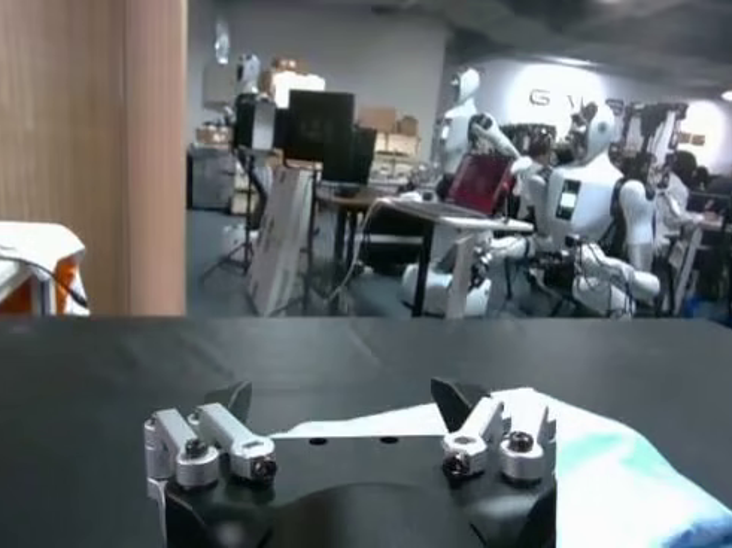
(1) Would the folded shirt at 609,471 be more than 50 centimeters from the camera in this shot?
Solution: No
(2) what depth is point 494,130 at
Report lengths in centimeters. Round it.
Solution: 293 centimeters
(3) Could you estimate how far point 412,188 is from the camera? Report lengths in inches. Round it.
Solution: 133 inches
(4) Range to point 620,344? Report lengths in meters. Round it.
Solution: 0.72 meters
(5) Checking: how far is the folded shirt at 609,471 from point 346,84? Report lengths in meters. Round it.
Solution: 7.21 meters
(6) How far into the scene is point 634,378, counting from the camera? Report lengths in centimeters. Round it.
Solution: 61 centimeters
